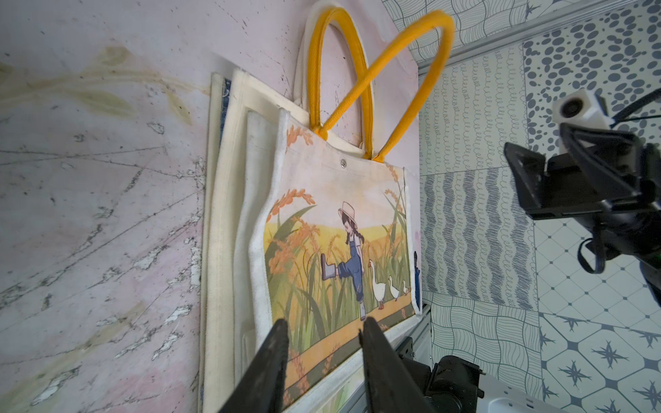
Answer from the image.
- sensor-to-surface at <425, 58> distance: 29.5 inches
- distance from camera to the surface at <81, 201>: 5.4 inches
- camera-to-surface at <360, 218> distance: 13.0 inches
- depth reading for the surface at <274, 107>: 8.5 inches
